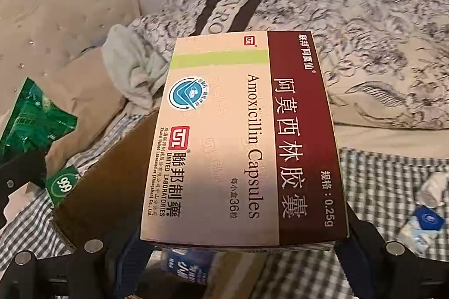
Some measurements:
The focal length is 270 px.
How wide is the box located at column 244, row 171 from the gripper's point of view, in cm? 7.1
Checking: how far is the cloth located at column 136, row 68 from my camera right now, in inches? 28.4
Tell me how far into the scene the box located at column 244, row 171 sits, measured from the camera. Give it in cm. 9.4
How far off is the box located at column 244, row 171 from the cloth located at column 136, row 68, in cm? 72.4
